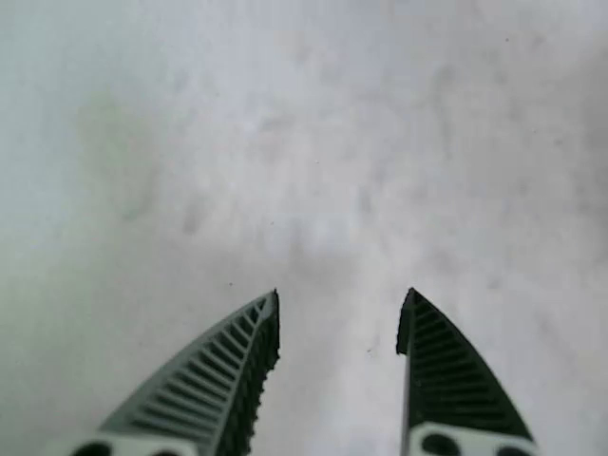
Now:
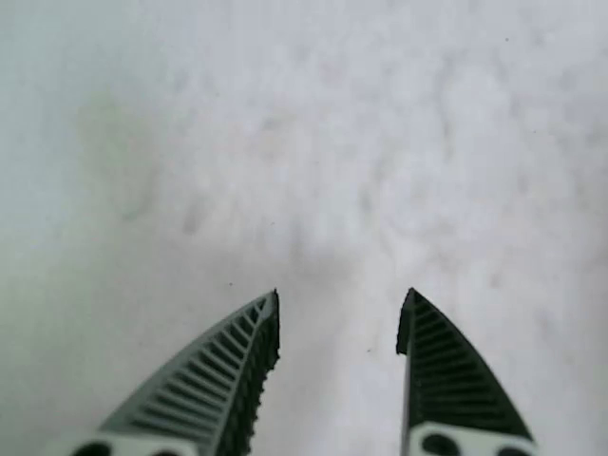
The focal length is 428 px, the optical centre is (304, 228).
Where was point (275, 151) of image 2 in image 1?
[275, 152]
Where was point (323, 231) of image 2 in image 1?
[323, 232]
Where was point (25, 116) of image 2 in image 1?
[24, 115]
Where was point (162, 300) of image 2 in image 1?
[162, 300]
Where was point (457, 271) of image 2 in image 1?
[456, 272]
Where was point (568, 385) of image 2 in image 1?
[566, 385]
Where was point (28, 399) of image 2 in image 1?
[27, 399]
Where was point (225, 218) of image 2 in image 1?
[225, 218]
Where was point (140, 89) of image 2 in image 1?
[140, 89]
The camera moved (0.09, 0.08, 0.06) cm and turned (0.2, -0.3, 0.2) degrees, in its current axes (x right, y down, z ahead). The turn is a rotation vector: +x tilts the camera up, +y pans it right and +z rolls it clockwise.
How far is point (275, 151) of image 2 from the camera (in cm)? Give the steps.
Same point in image 1: (275, 152)
Lens distortion: small
Without the rotation = (275, 152) rotated by (-0.2, 0.3, -0.2) degrees = (277, 154)
Shift in y = 154 - 151 = 3 px, too small to triangulate
Estimated depth ≈ 17.0 cm
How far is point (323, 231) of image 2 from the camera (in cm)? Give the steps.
Same point in image 1: (323, 232)
Lens distortion: small
Without the rotation = (323, 232) rotated by (-0.2, 0.3, -0.2) degrees = (325, 233)
Shift in x = 325 - 323 = 2 px, too small to triangulate
Estimated depth ≈ 16.2 cm
